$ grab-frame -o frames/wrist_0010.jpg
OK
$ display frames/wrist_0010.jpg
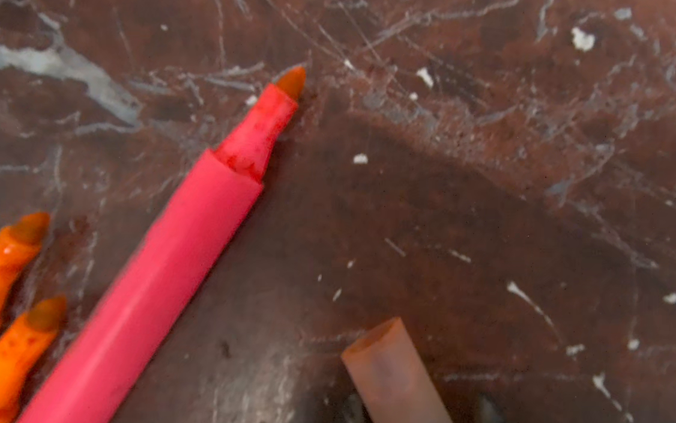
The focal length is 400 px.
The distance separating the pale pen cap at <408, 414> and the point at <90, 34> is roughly 11.7cm.
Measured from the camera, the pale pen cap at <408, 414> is 9.3cm away.
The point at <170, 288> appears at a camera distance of 9.8cm.
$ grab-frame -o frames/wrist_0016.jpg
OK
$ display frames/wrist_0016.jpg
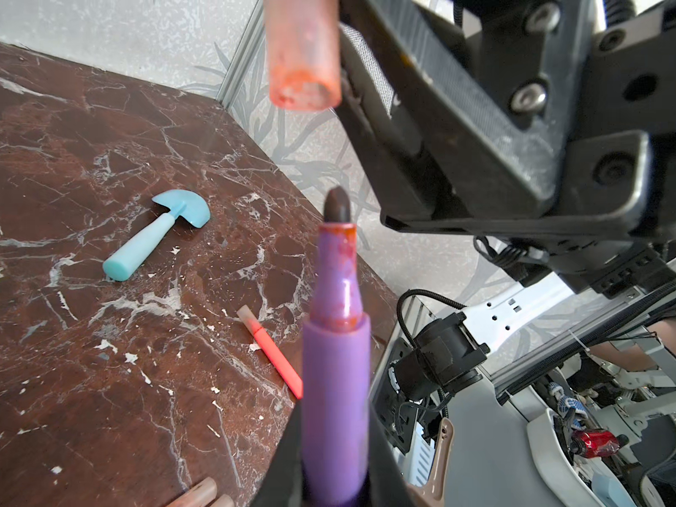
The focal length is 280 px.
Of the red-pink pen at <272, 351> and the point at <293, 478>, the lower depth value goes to the point at <293, 478>.
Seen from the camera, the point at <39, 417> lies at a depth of 20.0cm.
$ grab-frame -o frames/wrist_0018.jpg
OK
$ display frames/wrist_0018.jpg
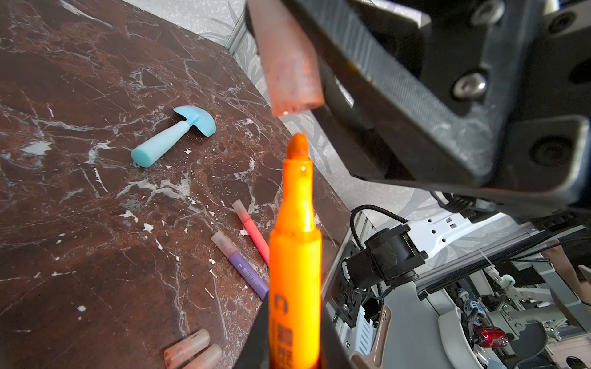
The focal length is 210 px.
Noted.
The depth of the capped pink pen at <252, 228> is 32.5cm.
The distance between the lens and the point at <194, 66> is 51.2cm.
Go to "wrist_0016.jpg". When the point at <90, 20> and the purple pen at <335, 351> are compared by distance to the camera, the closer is the purple pen at <335, 351>.
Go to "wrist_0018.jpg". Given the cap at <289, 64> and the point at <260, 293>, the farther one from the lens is the point at <260, 293>.
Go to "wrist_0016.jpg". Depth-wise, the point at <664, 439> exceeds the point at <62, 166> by 64.3cm.
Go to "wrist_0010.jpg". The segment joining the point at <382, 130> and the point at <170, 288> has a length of 5.8cm.
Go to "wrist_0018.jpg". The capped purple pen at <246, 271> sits 27.6cm from the camera.
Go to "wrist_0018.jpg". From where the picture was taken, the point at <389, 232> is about 37.3cm away.
